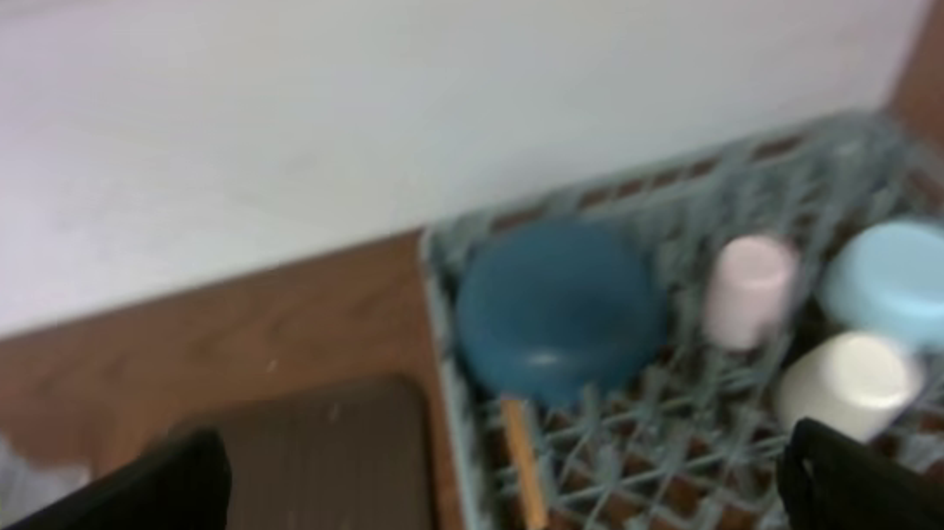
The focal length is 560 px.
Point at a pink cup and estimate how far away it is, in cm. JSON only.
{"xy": [756, 262], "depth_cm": 46.9}
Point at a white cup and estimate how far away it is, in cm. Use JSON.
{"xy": [853, 383], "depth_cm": 37.7}
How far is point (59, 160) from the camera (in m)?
0.553
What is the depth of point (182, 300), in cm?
71.2
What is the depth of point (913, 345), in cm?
45.4
